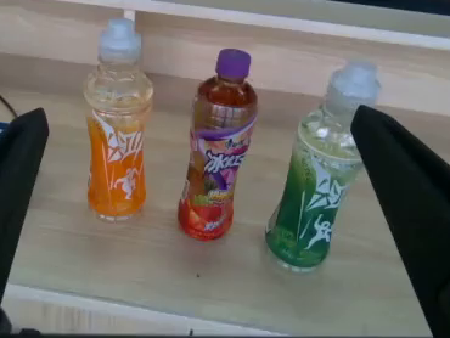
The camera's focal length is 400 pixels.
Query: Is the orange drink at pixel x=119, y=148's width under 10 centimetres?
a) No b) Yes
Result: b
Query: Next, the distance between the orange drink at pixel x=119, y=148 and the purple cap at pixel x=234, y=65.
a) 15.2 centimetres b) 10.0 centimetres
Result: a
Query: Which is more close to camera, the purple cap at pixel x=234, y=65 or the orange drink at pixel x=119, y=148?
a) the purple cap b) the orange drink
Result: a
